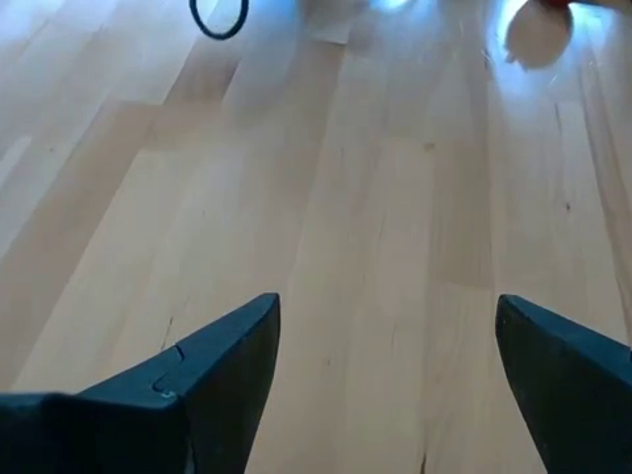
Which is closer to the camera if you compare point 389,256 and point 519,353? Point 519,353
For point 133,141 and point 416,440, which is farther from the camera? Point 133,141
Would you say point 308,24 sits under 0.6m away from the camera? (yes/no) Yes
